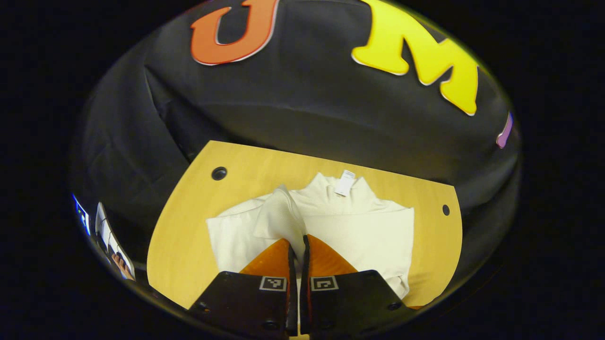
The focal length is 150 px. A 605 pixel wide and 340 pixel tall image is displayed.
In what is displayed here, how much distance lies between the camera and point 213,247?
260 mm

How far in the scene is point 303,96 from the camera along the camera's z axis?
27.9cm

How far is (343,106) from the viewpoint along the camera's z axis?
27.5 centimetres

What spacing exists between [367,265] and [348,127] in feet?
1.183

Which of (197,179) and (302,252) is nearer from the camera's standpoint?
(302,252)

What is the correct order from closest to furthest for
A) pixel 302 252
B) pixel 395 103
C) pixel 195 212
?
pixel 302 252
pixel 395 103
pixel 195 212

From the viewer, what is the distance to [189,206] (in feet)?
1.094

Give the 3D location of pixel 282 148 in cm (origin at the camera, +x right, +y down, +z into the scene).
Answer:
(-5.8, -8.1, 45.2)

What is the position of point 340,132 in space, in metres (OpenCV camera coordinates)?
(0.092, -0.107, 0.338)

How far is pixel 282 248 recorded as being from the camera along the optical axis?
111mm

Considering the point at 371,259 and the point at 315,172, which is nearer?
the point at 371,259

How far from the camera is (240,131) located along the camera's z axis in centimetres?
42.6

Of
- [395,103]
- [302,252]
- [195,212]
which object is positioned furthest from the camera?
[195,212]

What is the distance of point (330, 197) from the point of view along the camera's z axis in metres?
0.370

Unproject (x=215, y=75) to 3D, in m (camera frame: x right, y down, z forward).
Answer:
(-0.220, -0.281, 0.263)

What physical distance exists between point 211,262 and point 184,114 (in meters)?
0.567

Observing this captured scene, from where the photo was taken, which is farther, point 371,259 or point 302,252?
point 371,259

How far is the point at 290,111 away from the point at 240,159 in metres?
0.243

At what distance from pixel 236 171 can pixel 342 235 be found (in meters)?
0.350

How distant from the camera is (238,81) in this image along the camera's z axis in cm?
27.6

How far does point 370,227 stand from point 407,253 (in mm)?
173

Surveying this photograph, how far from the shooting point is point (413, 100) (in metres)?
0.203

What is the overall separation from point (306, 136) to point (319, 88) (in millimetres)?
152
